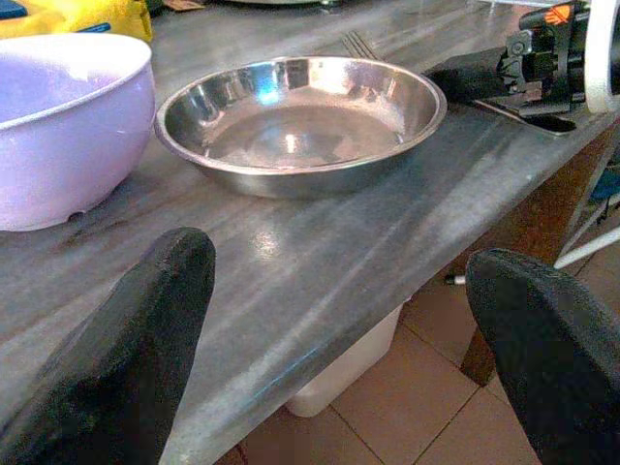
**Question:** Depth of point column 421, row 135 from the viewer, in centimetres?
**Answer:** Somewhere near 18.4 centimetres.

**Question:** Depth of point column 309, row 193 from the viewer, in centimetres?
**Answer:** Somewhere near 18.7 centimetres.

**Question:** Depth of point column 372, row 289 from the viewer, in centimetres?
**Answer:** Somewhere near 15.4 centimetres.

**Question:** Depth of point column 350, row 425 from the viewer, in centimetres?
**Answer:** Somewhere near 81.1 centimetres.

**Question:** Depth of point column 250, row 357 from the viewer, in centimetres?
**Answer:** Somewhere near 13.3 centimetres.

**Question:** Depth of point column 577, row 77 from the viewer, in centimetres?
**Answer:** Somewhere near 20.9 centimetres.

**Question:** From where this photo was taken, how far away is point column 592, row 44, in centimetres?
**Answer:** It's about 19.2 centimetres away.

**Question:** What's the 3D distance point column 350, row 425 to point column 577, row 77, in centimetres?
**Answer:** ~77.7 centimetres

